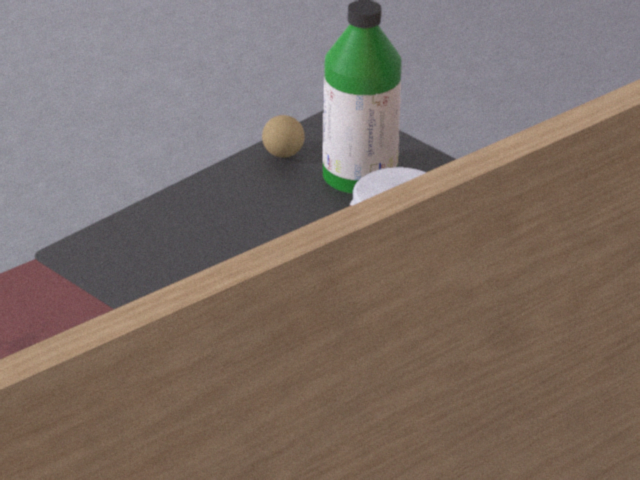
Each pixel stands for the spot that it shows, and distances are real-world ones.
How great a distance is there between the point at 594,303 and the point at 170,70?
7.625 feet

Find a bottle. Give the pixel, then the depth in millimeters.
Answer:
(361, 100), 2081 millimeters

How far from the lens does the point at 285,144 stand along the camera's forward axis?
2.16 meters

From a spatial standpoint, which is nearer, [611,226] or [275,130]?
[611,226]

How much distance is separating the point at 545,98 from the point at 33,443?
8.334ft

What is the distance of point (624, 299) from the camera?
55.24 inches

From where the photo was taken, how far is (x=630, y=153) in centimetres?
134.0

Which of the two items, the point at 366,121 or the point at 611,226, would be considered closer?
the point at 611,226

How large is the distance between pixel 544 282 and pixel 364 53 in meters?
0.76

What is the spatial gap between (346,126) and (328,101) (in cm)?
2.8

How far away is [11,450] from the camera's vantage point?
111.5 centimetres

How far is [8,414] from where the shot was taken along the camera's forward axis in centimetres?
110.3

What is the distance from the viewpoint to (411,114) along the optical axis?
3549 mm

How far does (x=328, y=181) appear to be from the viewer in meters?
2.15

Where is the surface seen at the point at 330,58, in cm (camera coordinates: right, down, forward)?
(0.9, -16.3, 208.7)

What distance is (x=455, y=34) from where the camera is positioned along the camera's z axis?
12.353 ft

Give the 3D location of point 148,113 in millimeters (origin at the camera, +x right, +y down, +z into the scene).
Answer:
(-262, -193, 3541)
